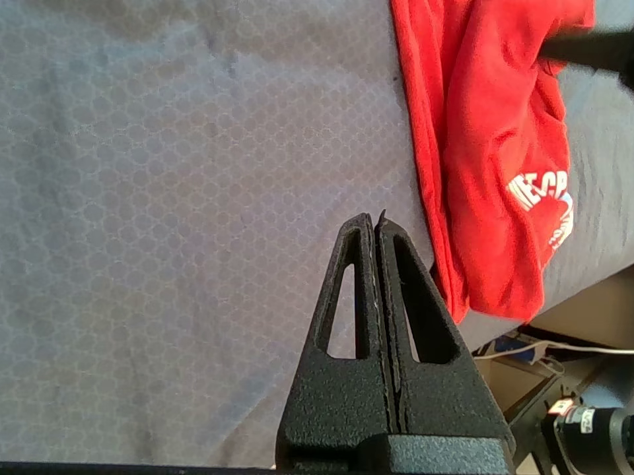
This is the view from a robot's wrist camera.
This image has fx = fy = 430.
The camera is separated from the sheet located at column 110, row 198 by 0.16 meters.
Seen from the camera, of the garment located at column 493, row 132 and point column 90, row 77 the further one is the garment located at column 493, row 132.
The scene depth at point column 488, row 20 is 0.28 meters.
The distance between the lens and point column 600, row 146 is 0.50 meters.
Between point column 323, row 133 and point column 443, row 159, the more distant from the lens is point column 443, row 159.
The Euclidean distance from the sheet located at column 110, row 198 to the garment located at column 493, row 132 measures 0.23 meters.
